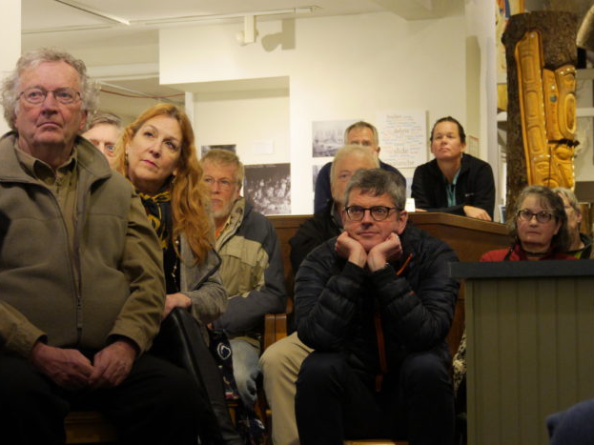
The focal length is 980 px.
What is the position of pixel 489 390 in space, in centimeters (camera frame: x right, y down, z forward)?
(49, 43, 250)

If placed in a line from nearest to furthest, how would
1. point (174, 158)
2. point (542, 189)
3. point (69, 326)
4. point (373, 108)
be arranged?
point (69, 326) < point (174, 158) < point (542, 189) < point (373, 108)

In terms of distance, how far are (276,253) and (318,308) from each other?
0.85 meters

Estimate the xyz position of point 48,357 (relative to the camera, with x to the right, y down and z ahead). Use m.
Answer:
(-0.61, 0.33, 2.40)

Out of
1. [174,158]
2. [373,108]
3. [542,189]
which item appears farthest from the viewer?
[373,108]

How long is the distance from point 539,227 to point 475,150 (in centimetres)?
474

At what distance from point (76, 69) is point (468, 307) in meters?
1.30

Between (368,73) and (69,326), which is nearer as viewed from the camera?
(69,326)

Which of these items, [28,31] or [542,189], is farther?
[28,31]

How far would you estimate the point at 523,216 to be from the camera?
409cm

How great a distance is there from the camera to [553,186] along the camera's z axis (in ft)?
20.6

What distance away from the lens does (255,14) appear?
9550 millimetres

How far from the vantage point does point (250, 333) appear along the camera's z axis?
3.66m

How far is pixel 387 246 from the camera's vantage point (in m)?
3.10

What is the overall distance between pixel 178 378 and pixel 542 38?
4661 millimetres

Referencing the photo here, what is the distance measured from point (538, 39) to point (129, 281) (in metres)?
4.48

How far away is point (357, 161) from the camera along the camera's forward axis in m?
4.07

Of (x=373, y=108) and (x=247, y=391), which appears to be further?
(x=373, y=108)

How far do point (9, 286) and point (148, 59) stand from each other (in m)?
9.15

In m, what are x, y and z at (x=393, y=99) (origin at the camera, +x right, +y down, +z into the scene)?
(0.92, -1.18, 9.35)

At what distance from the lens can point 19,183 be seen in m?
2.56

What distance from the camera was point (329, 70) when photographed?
961cm

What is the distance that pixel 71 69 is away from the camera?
2784 millimetres
